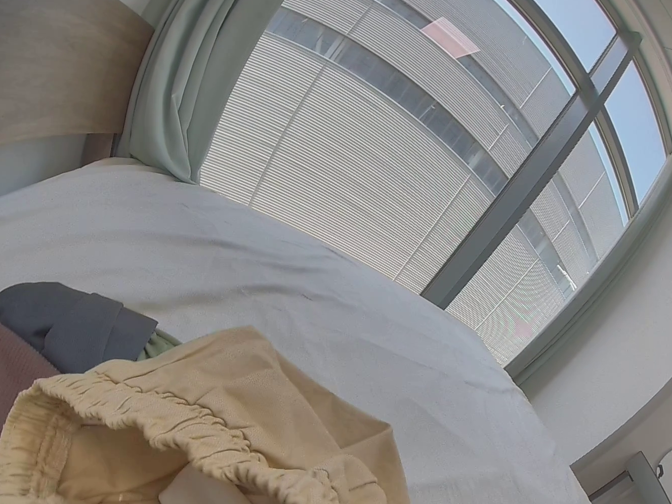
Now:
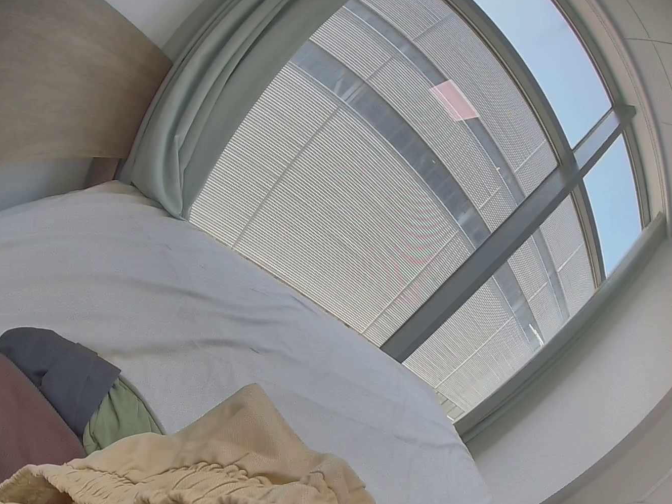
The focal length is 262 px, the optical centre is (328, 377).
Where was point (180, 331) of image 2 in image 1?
[220, 279]
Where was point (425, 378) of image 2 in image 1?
[465, 327]
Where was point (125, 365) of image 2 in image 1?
[161, 318]
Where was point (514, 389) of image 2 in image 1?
[555, 331]
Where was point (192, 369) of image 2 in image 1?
[244, 318]
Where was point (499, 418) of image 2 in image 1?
[542, 363]
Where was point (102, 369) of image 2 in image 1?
[132, 320]
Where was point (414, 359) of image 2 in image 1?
[452, 308]
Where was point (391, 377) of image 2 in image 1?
[441, 324]
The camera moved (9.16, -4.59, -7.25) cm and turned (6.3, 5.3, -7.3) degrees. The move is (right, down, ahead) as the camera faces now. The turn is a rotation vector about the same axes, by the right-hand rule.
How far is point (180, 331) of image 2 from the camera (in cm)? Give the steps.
In image 1: (220, 279)
Lens distortion: too large to triangulate
Depth: about 44.1 cm
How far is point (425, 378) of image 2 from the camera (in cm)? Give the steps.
In image 1: (465, 327)
Lens distortion: too large to triangulate
Depth: about 168.6 cm
